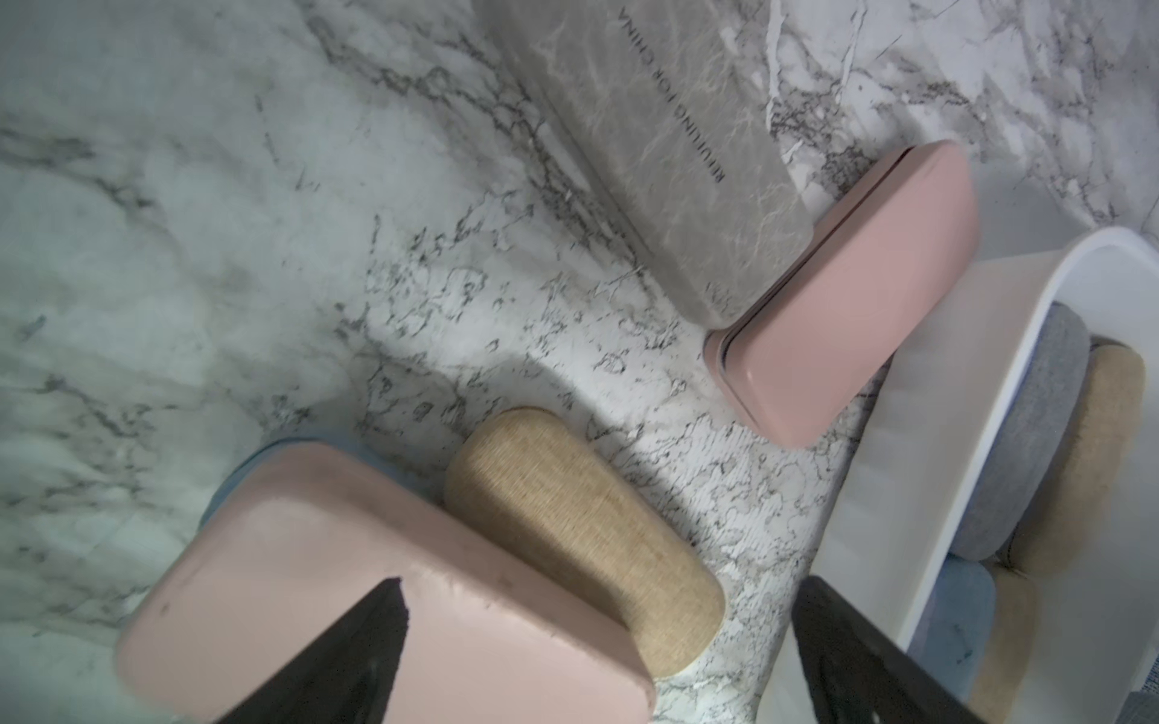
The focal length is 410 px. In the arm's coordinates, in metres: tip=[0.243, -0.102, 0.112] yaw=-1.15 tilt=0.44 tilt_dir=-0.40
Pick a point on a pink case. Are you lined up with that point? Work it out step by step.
Pink case: pixel (810, 342)
Where the gripper would land: (533, 474)
Error right in the image ≈ 0.133 m
Error up in the image ≈ 0.045 m
Image right, in the arm's axes = (cos(yaw), sin(yaw)) = (cos(-1.15), sin(-1.15)) = (0.408, -0.913)
Image up, in the arm's axes = (-sin(yaw), cos(yaw)) = (0.913, 0.408)
Move = error right * image right + error up * image up = 0.133 * (0.408, -0.913) + 0.045 * (0.913, 0.408) = (0.095, -0.103) m
Goal = tip + move = (0.243, -0.102) + (0.095, -0.103) = (0.338, -0.205) m
Distance to move = sqrt(0.095^2 + (-0.103)^2) = 0.140 m
Lined up (within 0.02 m)? 0.140 >= 0.02, so no
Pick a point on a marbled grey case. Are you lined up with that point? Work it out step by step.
Marbled grey case: pixel (625, 69)
Where the gripper would land: (533, 474)
Error right in the image ≈ 0.037 m
Error up in the image ≈ 0.140 m
Image right, in the arm's axes = (cos(yaw), sin(yaw)) = (cos(-1.15), sin(-1.15)) = (0.408, -0.913)
Image up, in the arm's axes = (-sin(yaw), cos(yaw)) = (0.913, 0.408)
Move = error right * image right + error up * image up = 0.037 * (0.408, -0.913) + 0.140 * (0.913, 0.408) = (0.143, 0.023) m
Goal = tip + move = (0.243, -0.102) + (0.143, 0.023) = (0.386, -0.079) m
Distance to move = sqrt(0.143^2 + 0.023^2) = 0.145 m
Lined up (within 0.02 m)? 0.145 >= 0.02, so no
